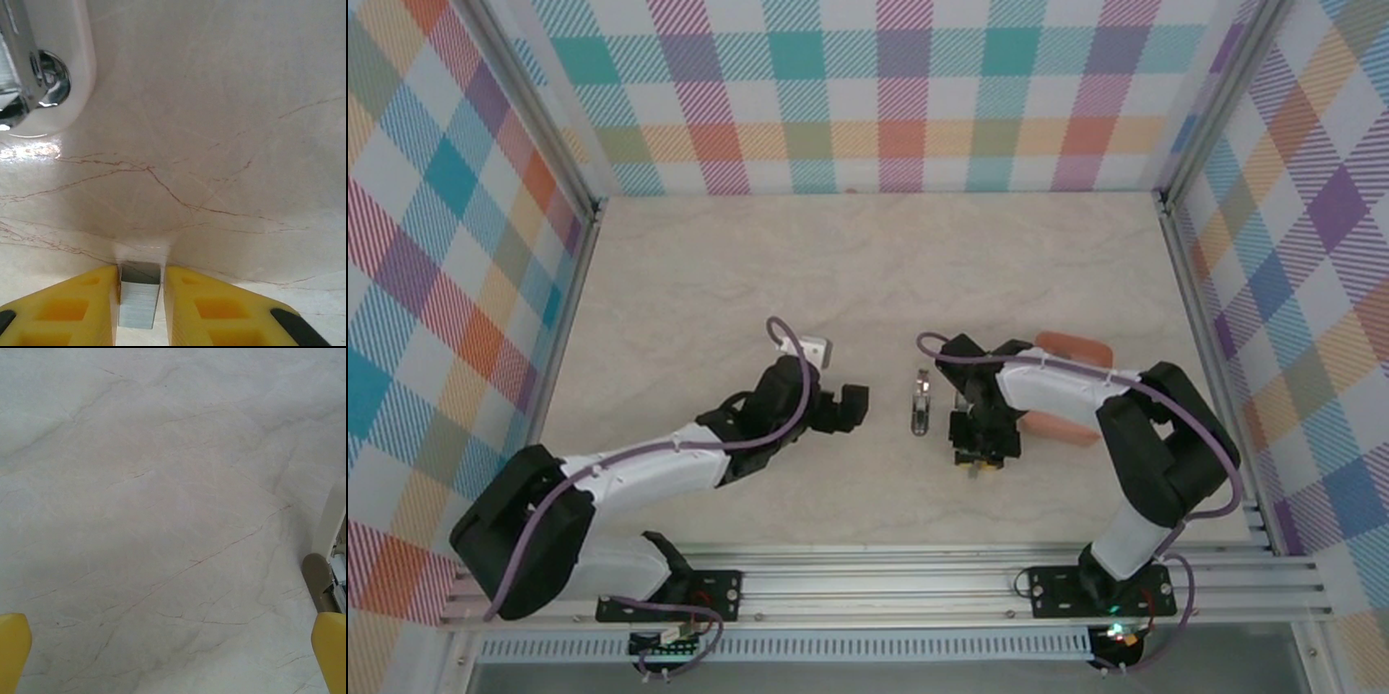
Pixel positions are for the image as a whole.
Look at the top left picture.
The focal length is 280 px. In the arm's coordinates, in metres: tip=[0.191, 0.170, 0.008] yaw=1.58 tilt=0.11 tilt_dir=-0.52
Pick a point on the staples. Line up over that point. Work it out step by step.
Staples: pixel (140, 307)
Going straight down, the gripper lands at: (139, 280)
Gap right in the image ≈ 0.000 m
Gap up in the image ≈ -0.011 m
Image right, in the arm's axes = (cos(yaw), sin(yaw)) = (cos(1.58), sin(1.58)) = (-0.009, 1.000)
Image up, in the arm's axes = (-sin(yaw), cos(yaw)) = (-1.000, -0.009)
Move = gap right × image right + gap up × image up = 0.000 × (-0.009, 1.000) + (-0.011) × (-1.000, -0.009) = (0.011, 0.000) m
New position = tip + move = (0.191, 0.170) + (0.011, 0.000) = (0.202, 0.170) m
Distance to move = √(0.011² + 0.000²) = 0.011 m
Already lined up (within 0.02 m)? 0.011 < 0.02, so yes
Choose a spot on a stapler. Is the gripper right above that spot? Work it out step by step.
Stapler: pixel (1, 65)
Going straight down, the gripper lands at: (139, 280)
Gap right in the image ≈ -0.017 m
Gap up in the image ≈ 0.071 m
Image right, in the arm's axes = (cos(yaw), sin(yaw)) = (cos(1.58), sin(1.58)) = (-0.009, 1.000)
Image up, in the arm's axes = (-sin(yaw), cos(yaw)) = (-1.000, -0.009)
Move = gap right × image right + gap up × image up = -0.017 × (-0.009, 1.000) + 0.071 × (-1.000, -0.009) = (-0.071, -0.018) m
New position = tip + move = (0.191, 0.170) + (-0.071, -0.018) = (0.120, 0.152) m
Distance to move = √((-0.071)² + (-0.018)²) = 0.073 m
Lined up (within 0.02 m)? 0.073 ≥ 0.02, so no
